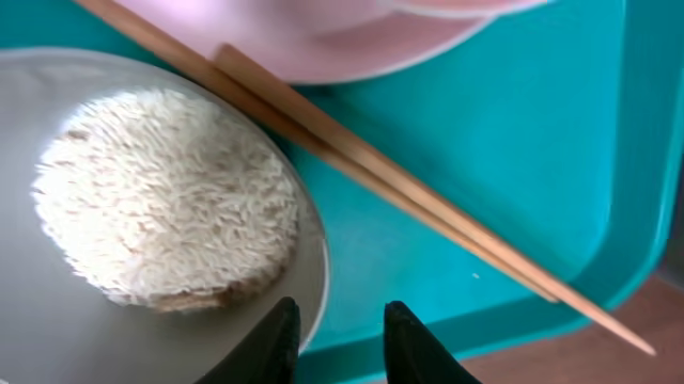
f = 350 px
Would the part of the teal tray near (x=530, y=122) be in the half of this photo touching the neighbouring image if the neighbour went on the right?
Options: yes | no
yes
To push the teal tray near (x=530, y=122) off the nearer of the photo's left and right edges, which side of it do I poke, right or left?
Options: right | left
left
